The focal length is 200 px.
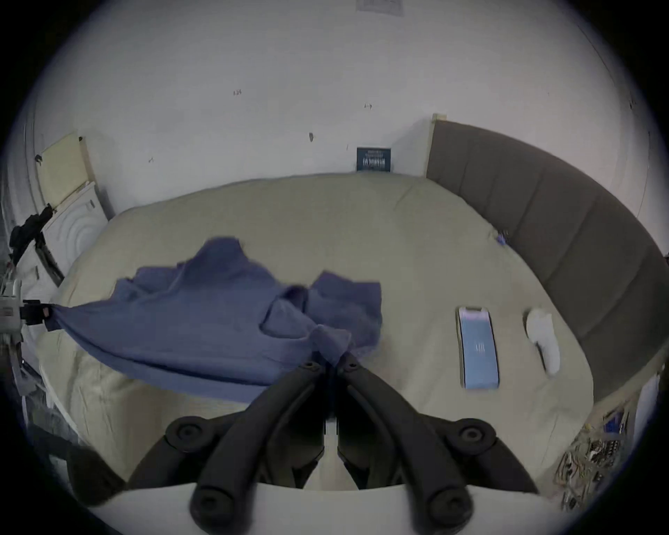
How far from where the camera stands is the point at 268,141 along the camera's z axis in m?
0.796

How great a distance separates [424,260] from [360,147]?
2.436 feet

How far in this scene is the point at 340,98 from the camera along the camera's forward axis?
26.95 inches

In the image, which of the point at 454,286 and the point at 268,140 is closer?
the point at 454,286

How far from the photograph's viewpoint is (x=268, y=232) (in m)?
0.484

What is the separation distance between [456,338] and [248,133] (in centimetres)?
108.9

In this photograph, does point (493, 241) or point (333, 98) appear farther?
point (333, 98)

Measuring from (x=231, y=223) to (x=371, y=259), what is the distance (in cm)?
43.1

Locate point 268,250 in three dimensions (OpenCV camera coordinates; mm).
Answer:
(-148, -40, 429)

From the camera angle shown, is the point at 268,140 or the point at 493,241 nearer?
the point at 493,241

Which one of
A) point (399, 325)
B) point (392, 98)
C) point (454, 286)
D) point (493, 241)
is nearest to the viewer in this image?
point (399, 325)

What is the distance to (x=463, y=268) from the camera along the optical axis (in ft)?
1.184

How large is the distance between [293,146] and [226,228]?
57.7 centimetres

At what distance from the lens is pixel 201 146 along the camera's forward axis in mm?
745

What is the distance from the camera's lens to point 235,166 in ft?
2.793

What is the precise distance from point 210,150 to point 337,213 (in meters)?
0.819

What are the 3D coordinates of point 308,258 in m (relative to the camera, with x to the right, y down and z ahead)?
(-0.053, -0.018, 0.404)

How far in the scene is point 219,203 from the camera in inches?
26.68

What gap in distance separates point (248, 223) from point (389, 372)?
0.514 metres

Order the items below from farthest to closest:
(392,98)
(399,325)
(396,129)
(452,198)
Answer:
(396,129) → (392,98) → (452,198) → (399,325)

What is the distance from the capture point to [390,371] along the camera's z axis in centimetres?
23.8

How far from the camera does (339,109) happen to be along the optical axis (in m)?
0.721

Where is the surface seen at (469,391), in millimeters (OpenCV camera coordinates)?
(191, 175, 201)
